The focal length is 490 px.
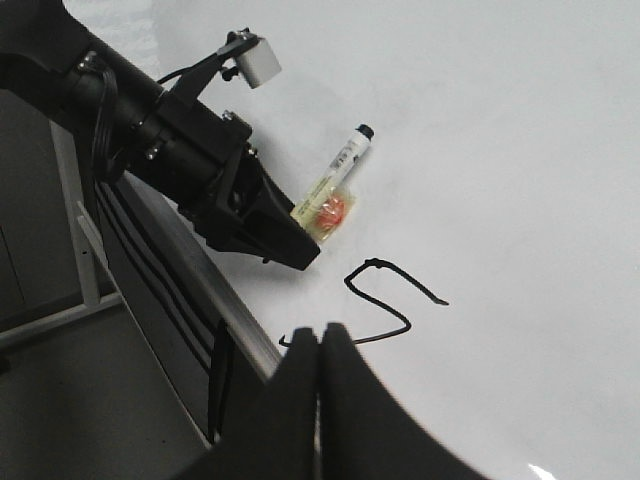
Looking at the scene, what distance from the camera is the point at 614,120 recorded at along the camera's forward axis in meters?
0.298

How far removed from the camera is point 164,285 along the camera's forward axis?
2.073 feet

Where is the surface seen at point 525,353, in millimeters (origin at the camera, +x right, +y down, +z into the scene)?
(118, 73, 288)

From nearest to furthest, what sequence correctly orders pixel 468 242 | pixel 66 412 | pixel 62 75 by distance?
pixel 62 75, pixel 468 242, pixel 66 412

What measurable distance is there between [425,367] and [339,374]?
24.0 centimetres

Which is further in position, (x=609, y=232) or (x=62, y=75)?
(x=609, y=232)

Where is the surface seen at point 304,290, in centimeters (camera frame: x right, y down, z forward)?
(-1.5, 4.6, 36.8)

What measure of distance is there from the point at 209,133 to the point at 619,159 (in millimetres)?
243

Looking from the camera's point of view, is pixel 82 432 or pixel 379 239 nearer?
pixel 379 239

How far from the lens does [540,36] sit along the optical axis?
1.095 ft

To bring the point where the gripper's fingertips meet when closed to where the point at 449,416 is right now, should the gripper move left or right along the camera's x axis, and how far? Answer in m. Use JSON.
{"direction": "right", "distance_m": 0.075}

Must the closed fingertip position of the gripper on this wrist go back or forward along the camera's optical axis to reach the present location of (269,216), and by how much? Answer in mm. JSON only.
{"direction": "forward", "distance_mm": 192}

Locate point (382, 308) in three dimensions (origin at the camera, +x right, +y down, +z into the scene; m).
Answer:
(0.040, 0.054, 0.336)

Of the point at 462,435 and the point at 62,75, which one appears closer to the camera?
the point at 62,75

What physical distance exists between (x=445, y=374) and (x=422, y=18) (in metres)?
0.266

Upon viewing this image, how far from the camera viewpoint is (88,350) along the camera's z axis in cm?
129.4

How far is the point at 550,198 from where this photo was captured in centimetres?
30.4

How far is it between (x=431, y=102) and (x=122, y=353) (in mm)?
1198

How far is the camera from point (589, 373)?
0.887ft

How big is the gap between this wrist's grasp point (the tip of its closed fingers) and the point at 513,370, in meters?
0.210

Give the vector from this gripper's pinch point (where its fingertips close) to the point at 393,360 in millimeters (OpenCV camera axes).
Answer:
(45, 55, 206)

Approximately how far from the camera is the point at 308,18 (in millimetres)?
441

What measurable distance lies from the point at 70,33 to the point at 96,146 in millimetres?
59

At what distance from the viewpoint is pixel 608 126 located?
0.979ft

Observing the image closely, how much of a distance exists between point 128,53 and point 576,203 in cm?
49.2

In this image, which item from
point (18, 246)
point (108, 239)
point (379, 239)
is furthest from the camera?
point (18, 246)

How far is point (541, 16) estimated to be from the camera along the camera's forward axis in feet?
1.107
